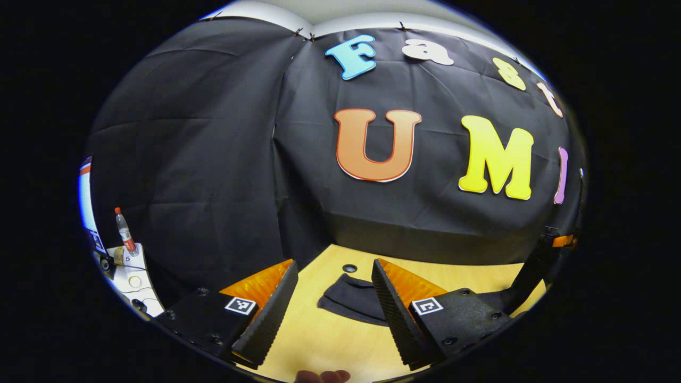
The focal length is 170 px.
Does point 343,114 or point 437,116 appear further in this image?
point 343,114

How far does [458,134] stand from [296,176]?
2.234 feet

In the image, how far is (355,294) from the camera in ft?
1.382

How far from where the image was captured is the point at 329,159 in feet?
2.164

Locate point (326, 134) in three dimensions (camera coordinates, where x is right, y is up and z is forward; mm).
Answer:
(-51, 276, 650)

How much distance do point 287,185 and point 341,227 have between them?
32.1 centimetres

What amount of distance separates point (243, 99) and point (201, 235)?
2.246 ft

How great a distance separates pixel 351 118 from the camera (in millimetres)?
604

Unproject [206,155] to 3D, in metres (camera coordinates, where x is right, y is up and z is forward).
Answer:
(-0.514, 0.175, 0.495)

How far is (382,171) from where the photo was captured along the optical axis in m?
0.596

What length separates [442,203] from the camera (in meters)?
0.524

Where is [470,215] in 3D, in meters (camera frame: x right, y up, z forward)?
(0.478, -0.084, 0.483)

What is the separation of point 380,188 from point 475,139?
0.428m

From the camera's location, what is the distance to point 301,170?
27.43 inches

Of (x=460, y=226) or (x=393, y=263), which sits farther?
(x=393, y=263)

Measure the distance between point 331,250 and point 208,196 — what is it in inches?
23.06

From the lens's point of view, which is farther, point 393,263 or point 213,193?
point 393,263

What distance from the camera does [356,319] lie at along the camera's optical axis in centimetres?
32.2

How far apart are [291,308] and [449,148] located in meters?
0.751

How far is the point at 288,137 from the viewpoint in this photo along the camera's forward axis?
682 mm

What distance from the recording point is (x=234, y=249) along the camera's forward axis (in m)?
0.635
